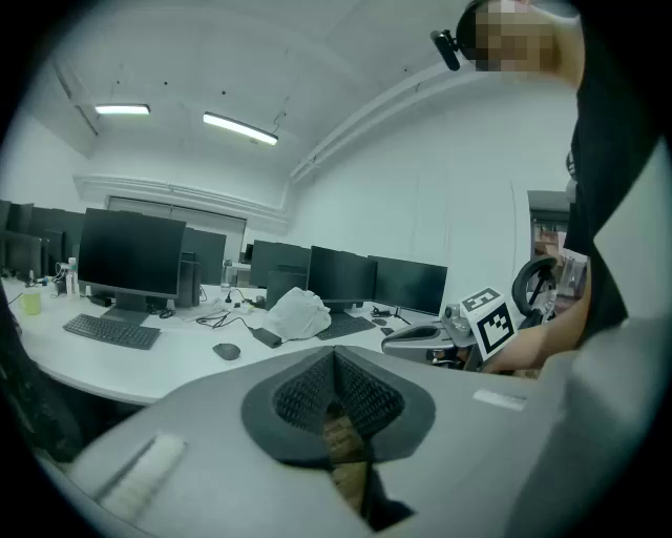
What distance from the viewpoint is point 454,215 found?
41.06 inches

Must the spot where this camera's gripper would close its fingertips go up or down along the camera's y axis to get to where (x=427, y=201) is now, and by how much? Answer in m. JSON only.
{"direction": "up", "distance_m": 0.648}

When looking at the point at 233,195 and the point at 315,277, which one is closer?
the point at 315,277

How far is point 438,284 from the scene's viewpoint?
3.358 feet

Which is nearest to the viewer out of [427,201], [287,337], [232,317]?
[287,337]

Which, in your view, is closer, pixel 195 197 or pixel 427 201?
pixel 427 201

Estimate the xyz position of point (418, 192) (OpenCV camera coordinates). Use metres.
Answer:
(0.775, -0.706, 1.307)

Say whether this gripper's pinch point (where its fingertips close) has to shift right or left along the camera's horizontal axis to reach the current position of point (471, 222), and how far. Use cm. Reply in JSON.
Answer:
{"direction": "right", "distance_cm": 99.5}

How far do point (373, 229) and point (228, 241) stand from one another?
346.8cm

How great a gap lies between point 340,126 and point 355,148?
0.558 meters

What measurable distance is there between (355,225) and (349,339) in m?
1.519

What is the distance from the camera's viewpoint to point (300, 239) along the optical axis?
3.138 meters

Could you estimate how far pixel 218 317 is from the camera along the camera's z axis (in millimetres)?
664

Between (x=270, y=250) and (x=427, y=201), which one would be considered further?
(x=427, y=201)

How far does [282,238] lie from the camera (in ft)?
12.746

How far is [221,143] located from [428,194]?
3963 millimetres

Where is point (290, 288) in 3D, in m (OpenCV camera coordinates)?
(-0.278, 0.125, 0.945)

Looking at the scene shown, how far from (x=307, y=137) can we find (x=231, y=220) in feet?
8.344

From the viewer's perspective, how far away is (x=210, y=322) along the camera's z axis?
61.0cm

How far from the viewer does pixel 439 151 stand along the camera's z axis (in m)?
1.129

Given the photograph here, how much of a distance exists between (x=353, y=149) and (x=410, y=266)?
217.3 cm

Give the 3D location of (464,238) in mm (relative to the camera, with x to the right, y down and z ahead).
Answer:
(953, -223, 974)

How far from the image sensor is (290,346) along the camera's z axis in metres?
0.591

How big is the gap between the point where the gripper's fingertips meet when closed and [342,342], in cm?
67.0

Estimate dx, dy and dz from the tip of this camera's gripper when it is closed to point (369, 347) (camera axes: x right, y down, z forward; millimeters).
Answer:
(149, 320, 581)

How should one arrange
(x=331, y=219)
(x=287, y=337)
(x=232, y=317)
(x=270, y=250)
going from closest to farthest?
(x=287, y=337) → (x=232, y=317) → (x=270, y=250) → (x=331, y=219)

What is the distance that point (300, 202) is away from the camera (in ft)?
11.275
